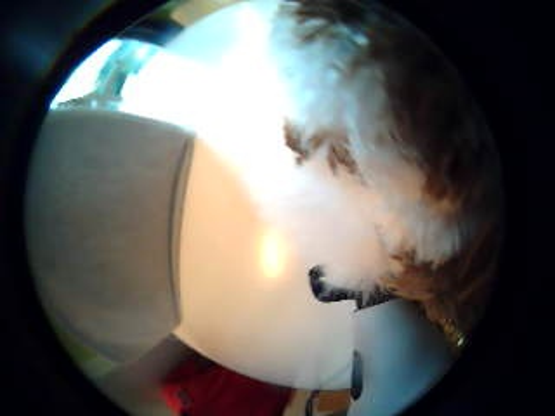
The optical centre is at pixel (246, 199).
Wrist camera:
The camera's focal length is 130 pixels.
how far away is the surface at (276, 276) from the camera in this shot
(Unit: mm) 118
